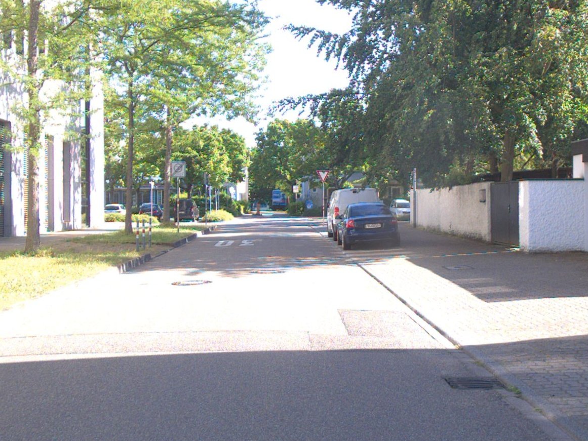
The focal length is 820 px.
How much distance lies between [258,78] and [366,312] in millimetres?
32407

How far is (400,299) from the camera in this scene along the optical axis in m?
13.3

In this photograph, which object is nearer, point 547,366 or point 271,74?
point 547,366

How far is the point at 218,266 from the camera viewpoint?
64.4ft

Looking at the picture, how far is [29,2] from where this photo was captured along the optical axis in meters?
20.8

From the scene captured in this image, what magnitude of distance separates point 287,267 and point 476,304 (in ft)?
25.0

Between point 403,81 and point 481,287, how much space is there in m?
9.93

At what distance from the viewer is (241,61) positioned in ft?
137

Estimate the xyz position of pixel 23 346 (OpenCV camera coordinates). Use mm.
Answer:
(-2980, 1318, 9108)

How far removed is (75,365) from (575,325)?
5.71 meters

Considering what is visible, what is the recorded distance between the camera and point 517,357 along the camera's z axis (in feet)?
26.8

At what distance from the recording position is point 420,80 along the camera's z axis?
22.6m

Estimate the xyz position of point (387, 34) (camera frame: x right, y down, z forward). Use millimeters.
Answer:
(2388, -4537, 20802)

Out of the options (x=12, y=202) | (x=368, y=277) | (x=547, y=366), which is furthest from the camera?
(x=12, y=202)

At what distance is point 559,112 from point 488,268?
6.20 m

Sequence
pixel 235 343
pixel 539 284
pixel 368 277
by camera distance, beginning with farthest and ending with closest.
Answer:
1. pixel 368 277
2. pixel 539 284
3. pixel 235 343

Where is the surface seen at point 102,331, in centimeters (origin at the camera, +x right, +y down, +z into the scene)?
(-233, 128, 1001)

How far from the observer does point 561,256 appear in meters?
20.1

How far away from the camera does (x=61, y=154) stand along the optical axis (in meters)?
38.5

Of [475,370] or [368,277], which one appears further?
[368,277]

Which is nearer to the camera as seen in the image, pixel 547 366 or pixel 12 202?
pixel 547 366

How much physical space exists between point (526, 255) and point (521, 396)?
1440 centimetres

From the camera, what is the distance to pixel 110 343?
9.06 meters
